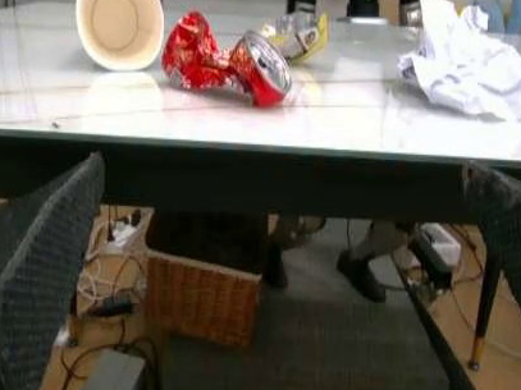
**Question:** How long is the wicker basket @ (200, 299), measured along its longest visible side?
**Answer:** About 290 millimetres.

